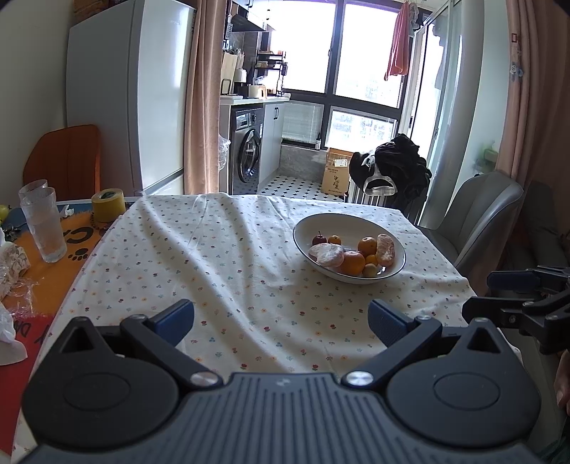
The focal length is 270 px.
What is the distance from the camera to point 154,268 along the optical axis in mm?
395

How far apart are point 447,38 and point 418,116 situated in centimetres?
87.1

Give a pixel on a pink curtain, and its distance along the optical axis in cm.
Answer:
[201,96], 114.7 cm

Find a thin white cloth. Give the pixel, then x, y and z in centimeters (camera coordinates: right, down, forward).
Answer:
(221,264), at (-10.0, 4.3, 43.0)

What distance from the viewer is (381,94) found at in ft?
7.908

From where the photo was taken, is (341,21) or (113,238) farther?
(341,21)

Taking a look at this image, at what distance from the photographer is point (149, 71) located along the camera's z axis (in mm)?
805

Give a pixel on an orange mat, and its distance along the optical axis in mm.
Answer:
(76, 236), 441 mm

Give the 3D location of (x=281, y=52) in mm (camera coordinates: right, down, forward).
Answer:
(-8, -2063, 2423)

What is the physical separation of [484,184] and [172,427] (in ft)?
4.853

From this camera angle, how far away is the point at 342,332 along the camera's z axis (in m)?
0.334

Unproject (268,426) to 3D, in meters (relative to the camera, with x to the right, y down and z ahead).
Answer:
(-0.003, 0.038, 0.044)

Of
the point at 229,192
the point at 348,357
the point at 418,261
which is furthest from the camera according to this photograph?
the point at 229,192

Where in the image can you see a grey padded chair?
(481, 211)

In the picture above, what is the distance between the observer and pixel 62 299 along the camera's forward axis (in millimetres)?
298

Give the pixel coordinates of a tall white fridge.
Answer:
[131,96]

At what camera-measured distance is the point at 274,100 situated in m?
2.267

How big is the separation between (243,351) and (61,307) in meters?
0.281

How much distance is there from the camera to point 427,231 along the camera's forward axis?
1.286 meters

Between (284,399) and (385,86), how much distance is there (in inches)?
119.46

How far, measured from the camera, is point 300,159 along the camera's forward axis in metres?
2.965

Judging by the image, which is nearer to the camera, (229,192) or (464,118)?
(464,118)
